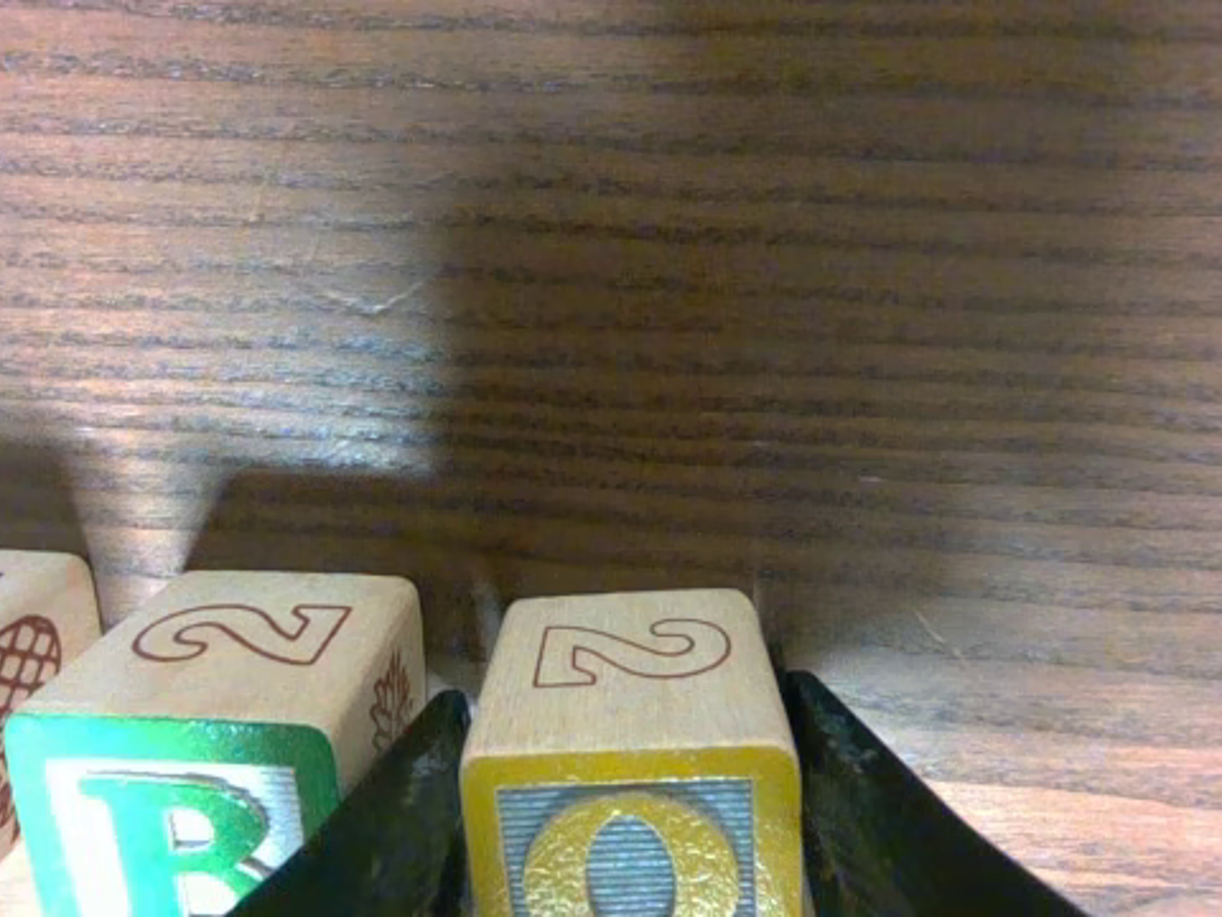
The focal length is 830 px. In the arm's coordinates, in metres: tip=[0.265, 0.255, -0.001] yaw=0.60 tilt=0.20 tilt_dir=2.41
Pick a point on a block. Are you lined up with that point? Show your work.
Block: at (630, 755)
Spot straight below the gripper: (606, 758)
Error right in the picture ~ 0.003 m
Error up in the picture ~ 0.014 m
Picture right, in the arm's axes = (cos(yaw), sin(yaw)) = (cos(0.60), sin(0.60)) = (0.825, 0.565)
Picture up, in the arm's axes = (-sin(yaw), cos(yaw)) = (-0.565, 0.825)
Move = error right * picture right + error up * picture up = 0.003 * (0.825, 0.565) + 0.014 * (-0.565, 0.825) = (-0.005, 0.013) m
New position = tip + move = (0.265, 0.255) + (-0.005, 0.013) = (0.260, 0.268) m
Distance to move = sqrt((-0.005)**2 + 0.013**2) = 0.014 m
Lined up (within 0.02 m)? 0.014 < 0.02, so yes
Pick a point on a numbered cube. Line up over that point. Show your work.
Numbered cube: at (194, 742)
Spot straight below the gripper: (606, 758)
Error right in the picture ~ -0.035 m
Error up in the picture ~ 0.014 m
Picture right, in the arm's axes = (cos(yaw), sin(yaw)) = (cos(0.60), sin(0.60)) = (0.825, 0.565)
Picture up, in the arm's axes = (-sin(yaw), cos(yaw)) = (-0.565, 0.825)
Move = error right * picture right + error up * picture up = -0.035 * (0.825, 0.565) + 0.014 * (-0.565, 0.825) = (-0.037, -0.008) m
New position = tip + move = (0.265, 0.255) + (-0.037, -0.008) = (0.228, 0.247) m
Distance to move = sqrt((-0.037)**2 + (-0.008)**2) = 0.038 m
Already lined up (within 0.02 m)? 0.038 >= 0.02, so no
